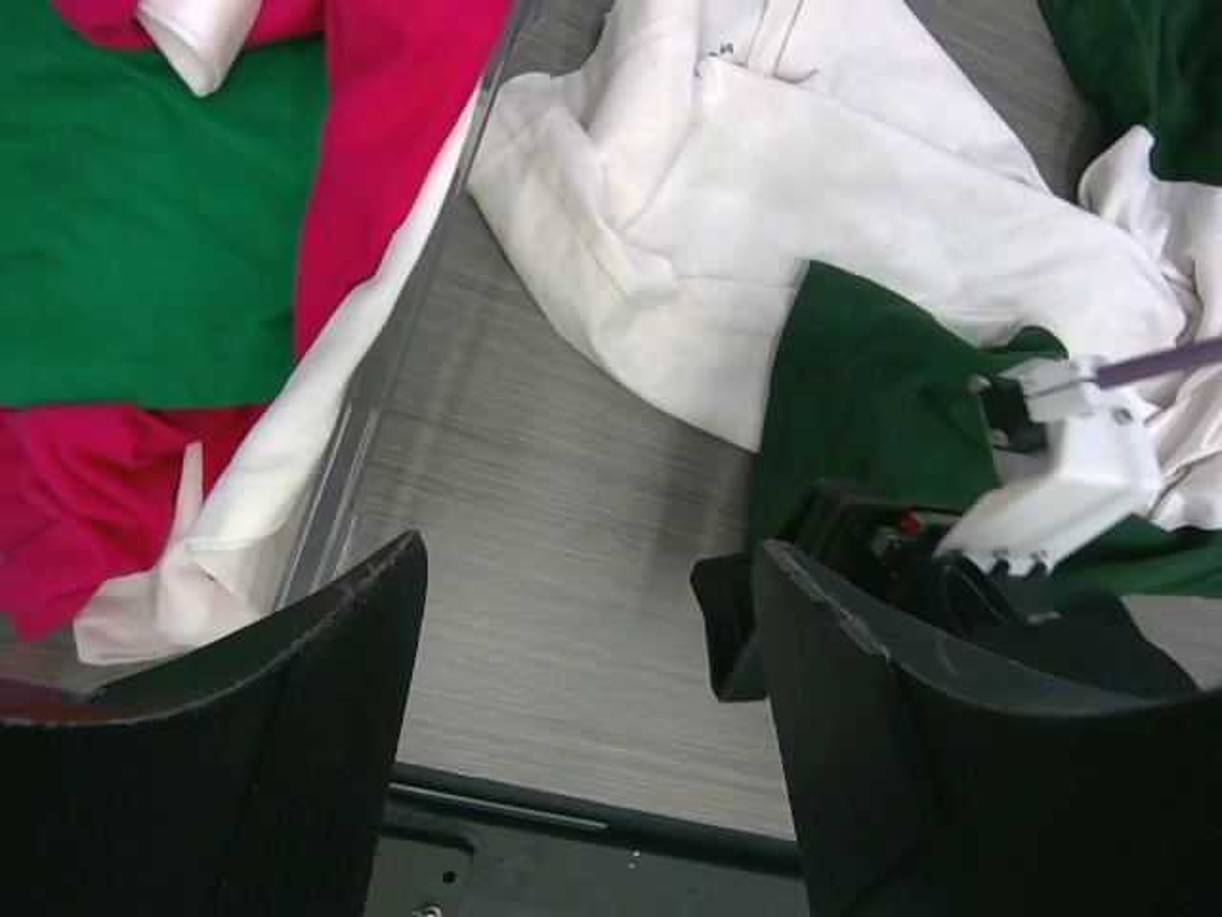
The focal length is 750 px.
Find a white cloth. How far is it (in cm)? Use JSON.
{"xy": [736, 142], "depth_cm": 37.2}
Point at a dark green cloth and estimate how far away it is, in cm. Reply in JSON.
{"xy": [155, 199], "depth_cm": 28.0}
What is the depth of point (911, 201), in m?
0.391
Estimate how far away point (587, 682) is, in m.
0.379
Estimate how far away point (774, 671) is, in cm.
13.2
